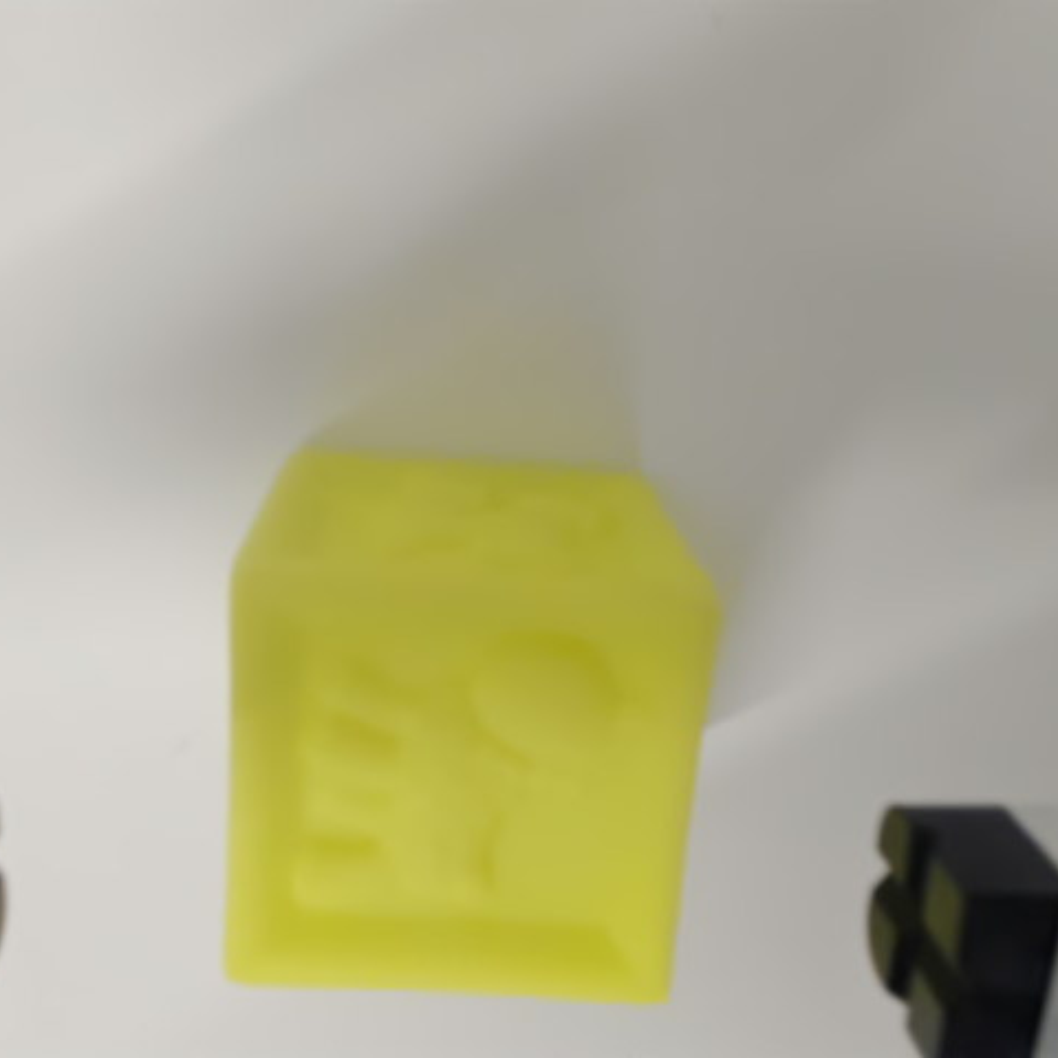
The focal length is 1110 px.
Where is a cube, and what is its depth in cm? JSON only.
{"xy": [477, 640], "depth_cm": 12.1}
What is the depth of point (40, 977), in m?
0.19
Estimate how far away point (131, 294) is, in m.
0.16
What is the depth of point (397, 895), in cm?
13.0
